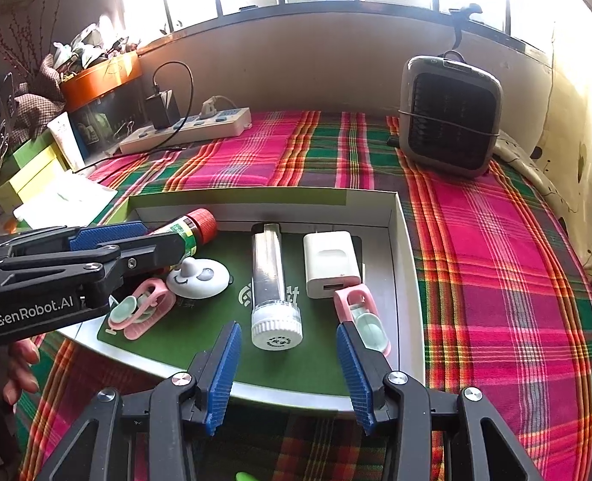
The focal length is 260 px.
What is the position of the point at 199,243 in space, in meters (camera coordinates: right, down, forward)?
(-0.072, 0.002, 0.188)

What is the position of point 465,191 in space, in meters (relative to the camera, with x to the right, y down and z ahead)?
(0.189, -0.058, 0.246)

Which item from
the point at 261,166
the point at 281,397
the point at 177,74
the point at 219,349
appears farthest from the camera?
the point at 177,74

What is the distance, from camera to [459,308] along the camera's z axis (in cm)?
15.0

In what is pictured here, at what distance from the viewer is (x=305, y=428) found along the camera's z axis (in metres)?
0.11

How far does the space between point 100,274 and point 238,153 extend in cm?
28.5

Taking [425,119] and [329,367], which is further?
[425,119]

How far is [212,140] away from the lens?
0.38m

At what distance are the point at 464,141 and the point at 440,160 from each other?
3.8 cm

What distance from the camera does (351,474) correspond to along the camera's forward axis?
0.290ft

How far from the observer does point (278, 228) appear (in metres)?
0.20

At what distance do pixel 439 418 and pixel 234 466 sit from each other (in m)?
0.10

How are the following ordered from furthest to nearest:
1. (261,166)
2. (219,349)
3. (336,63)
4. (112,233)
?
(336,63) > (261,166) > (112,233) > (219,349)

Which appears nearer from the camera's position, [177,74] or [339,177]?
[339,177]

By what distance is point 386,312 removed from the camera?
152 millimetres

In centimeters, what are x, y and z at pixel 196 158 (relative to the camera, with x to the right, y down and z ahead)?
(-13.4, -11.4, 33.0)

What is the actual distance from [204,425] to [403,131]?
0.32 metres

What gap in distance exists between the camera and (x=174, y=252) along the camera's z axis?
137mm

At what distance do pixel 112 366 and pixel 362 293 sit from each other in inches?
6.82

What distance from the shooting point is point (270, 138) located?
35.4cm

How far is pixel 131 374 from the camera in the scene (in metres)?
0.13

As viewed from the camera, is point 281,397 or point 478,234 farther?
point 478,234

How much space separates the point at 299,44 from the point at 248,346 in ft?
1.63
